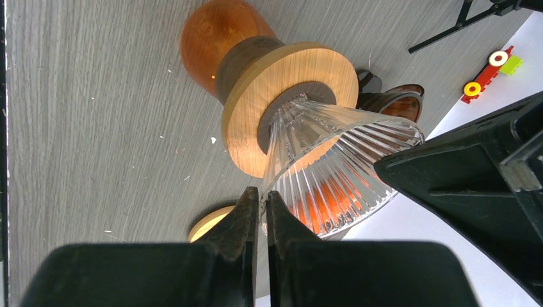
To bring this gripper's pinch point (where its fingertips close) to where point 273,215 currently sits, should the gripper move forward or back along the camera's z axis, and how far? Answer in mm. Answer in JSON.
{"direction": "back", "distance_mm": 52}

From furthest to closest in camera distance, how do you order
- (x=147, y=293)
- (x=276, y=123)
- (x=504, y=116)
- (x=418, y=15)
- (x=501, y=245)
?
1. (x=418, y=15)
2. (x=276, y=123)
3. (x=501, y=245)
4. (x=504, y=116)
5. (x=147, y=293)

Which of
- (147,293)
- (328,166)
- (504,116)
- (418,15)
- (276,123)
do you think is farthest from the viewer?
(418,15)

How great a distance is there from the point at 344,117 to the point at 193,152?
23.8 cm

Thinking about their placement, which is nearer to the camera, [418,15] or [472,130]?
[472,130]

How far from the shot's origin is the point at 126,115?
0.275 metres

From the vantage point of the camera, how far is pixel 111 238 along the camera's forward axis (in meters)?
0.374

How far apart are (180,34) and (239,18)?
0.057 metres

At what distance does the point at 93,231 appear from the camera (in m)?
0.350

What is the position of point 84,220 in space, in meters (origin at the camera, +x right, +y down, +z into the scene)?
(-0.224, 0.078, 0.334)

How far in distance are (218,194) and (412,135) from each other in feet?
1.025

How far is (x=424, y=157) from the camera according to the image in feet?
0.432

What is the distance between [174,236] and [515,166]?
435mm

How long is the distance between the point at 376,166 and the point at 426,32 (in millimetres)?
343

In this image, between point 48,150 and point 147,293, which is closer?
point 147,293

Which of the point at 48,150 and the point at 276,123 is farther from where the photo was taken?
the point at 48,150

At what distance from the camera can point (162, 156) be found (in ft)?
1.073

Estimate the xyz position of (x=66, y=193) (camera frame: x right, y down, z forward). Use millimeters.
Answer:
(-220, 40, 299)

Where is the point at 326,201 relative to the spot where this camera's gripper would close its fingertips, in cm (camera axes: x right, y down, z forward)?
(4.2, 1.2, 3.6)

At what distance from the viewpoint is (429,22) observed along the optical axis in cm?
39.0

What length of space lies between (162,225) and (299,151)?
0.334 meters

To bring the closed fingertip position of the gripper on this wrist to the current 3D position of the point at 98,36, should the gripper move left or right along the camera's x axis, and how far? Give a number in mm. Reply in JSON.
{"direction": "left", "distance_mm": 134}

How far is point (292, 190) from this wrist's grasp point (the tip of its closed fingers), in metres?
0.041

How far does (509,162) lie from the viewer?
0.078 m

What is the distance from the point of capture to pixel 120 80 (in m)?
0.252

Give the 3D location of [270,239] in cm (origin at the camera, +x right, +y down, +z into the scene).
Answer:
(0.1, 2.3, 7.6)

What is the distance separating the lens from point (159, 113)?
29.0 centimetres
